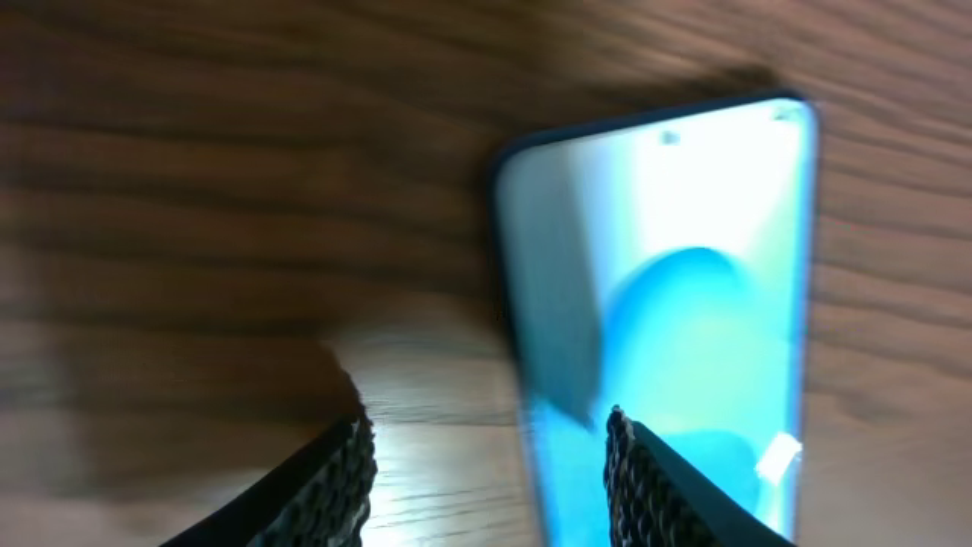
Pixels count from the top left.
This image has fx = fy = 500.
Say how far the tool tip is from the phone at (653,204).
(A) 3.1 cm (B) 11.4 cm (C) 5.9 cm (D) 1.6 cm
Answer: C
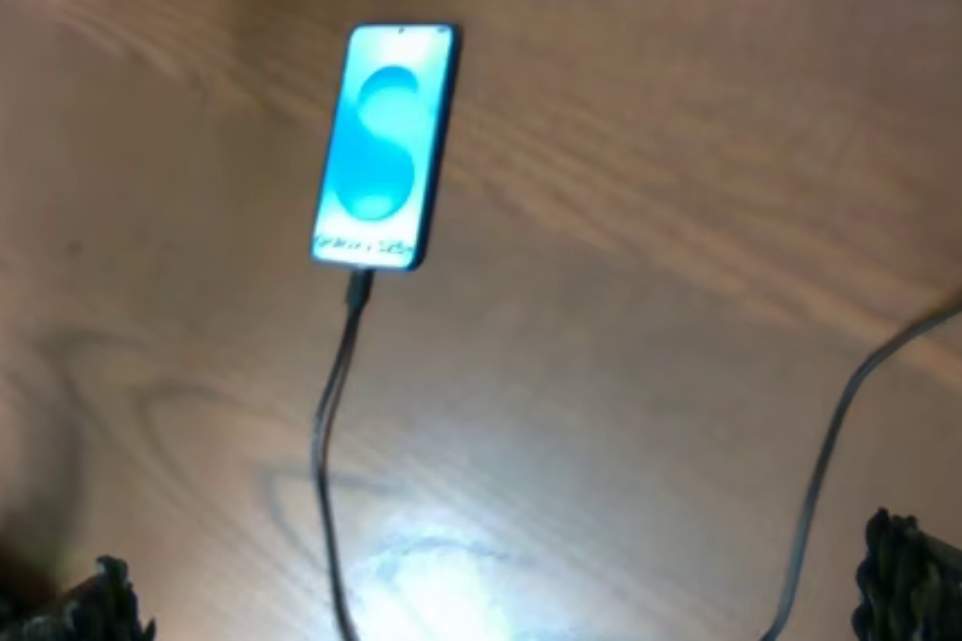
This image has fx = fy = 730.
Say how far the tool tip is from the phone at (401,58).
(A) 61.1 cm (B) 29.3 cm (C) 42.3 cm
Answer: C
